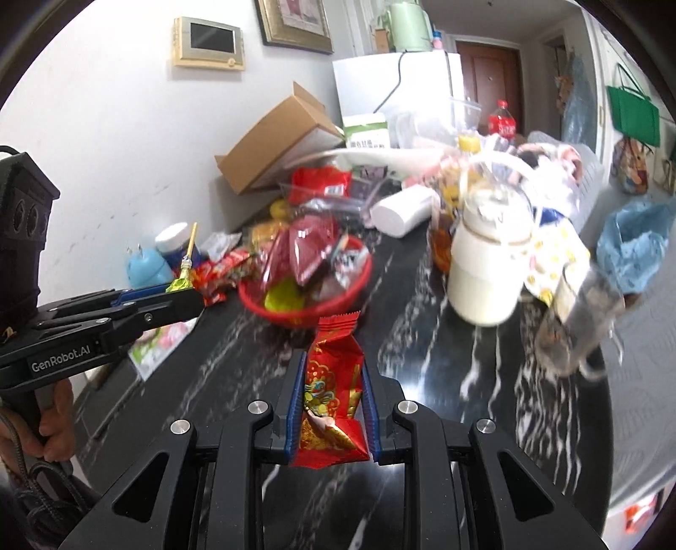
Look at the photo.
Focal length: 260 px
1. Work out whether pixel <155, 467> or pixel <489, 158> is the more distant one.
Pixel <489, 158>
2. Locate a red packet with one point.
<334, 393>
